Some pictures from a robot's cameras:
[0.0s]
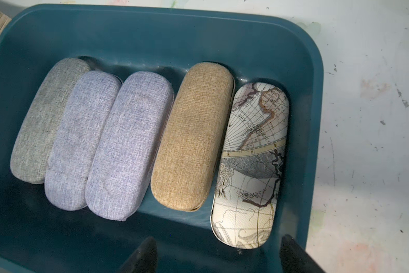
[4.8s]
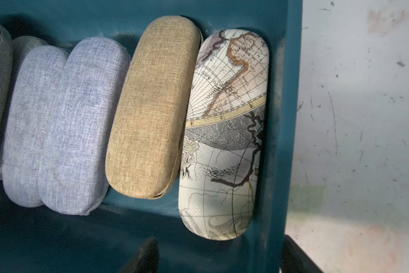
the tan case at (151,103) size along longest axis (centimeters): 15.5
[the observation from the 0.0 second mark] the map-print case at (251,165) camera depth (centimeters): 17.1
